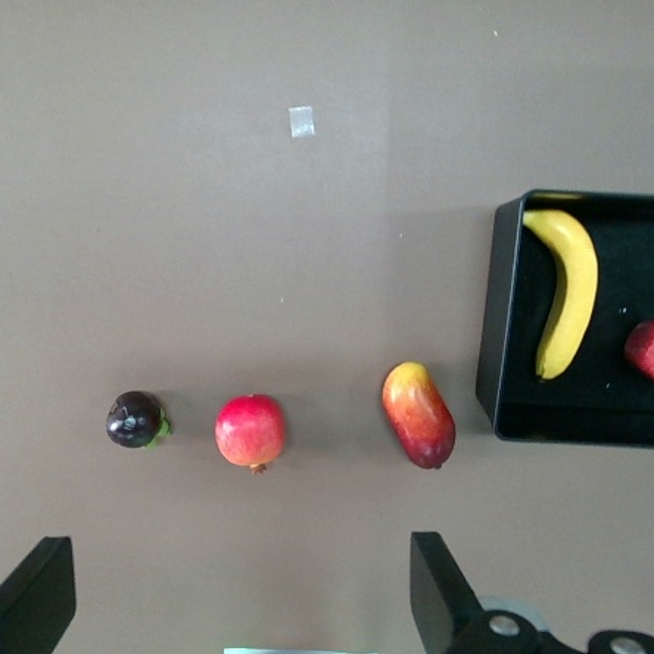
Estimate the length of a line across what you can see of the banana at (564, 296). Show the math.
Actual span ≈ 16.0 cm
Edge pixels: (557, 211), (571, 362)
Span in the image = √((571 - 557)² + (362 - 211)²) = 152 px
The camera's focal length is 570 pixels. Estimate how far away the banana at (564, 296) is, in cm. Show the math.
Distance = focal length · actual span / span in the image = 570 · 16.0 / 152 = 60.0 cm
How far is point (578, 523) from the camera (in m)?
0.67
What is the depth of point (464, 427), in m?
0.66
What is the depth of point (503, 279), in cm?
57.0
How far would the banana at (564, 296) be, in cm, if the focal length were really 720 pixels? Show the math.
Distance = focal length · actual span / span in the image = 720 · 16.0 / 152 = 75.8 cm
